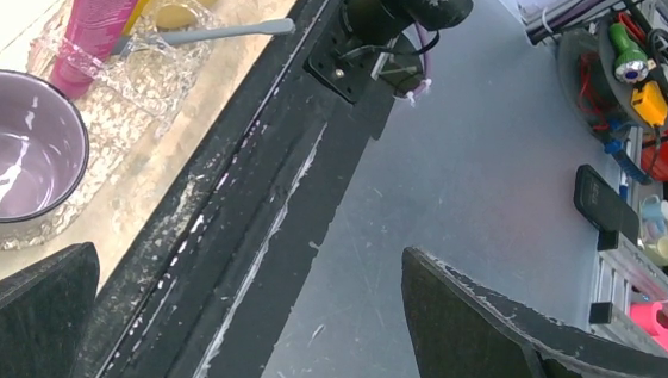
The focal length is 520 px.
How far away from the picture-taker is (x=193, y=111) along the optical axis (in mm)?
438

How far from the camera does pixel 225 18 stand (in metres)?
0.484

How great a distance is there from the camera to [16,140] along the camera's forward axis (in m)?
0.326

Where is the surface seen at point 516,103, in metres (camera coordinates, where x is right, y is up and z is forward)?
(0.248, 0.119, 0.737)

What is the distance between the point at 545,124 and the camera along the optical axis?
0.767 meters

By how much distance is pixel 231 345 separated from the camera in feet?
1.320

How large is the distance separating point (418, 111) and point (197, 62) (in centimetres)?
31.5

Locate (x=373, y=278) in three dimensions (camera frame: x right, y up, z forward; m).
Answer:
(0.036, -0.085, 0.505)

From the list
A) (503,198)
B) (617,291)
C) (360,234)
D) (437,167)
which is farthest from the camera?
(617,291)

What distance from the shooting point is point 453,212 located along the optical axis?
0.598 meters

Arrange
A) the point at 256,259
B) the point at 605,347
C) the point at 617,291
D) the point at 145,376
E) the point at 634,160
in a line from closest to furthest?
the point at 605,347 → the point at 145,376 → the point at 256,259 → the point at 617,291 → the point at 634,160

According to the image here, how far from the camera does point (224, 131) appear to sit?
45.4cm

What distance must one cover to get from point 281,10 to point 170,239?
27.4 cm

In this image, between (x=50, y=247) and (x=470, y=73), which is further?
(x=470, y=73)

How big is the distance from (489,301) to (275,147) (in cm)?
39.0

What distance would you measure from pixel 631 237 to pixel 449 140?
1.172ft

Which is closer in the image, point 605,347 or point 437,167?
point 605,347

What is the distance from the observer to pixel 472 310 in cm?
9.9

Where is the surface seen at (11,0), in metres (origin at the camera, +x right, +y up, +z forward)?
(-0.249, 0.145, 0.363)

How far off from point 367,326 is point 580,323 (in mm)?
350

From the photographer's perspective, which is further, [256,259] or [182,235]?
[256,259]

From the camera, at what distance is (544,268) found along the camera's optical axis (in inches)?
26.62

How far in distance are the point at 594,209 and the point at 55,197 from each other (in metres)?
0.703
